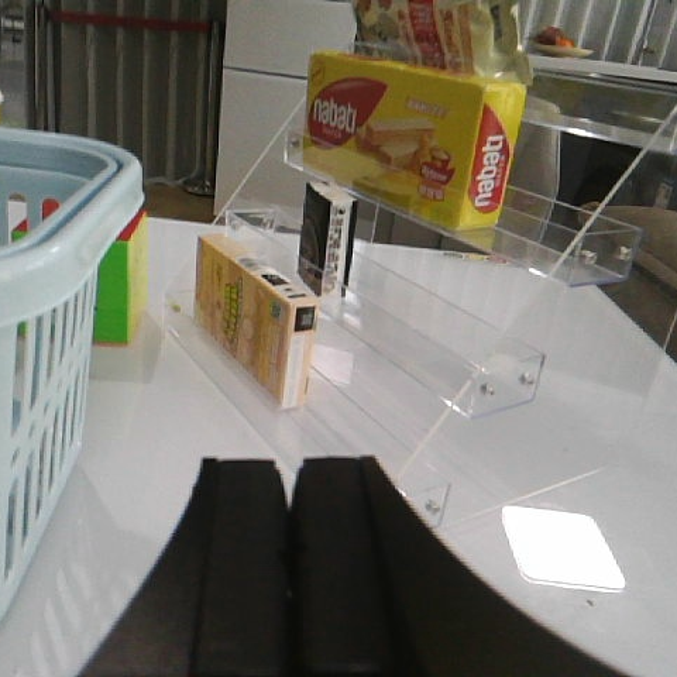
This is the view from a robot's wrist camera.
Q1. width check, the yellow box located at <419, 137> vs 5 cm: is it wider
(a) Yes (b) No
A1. (a)

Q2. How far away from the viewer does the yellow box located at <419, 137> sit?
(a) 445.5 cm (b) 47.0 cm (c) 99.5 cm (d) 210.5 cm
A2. (b)

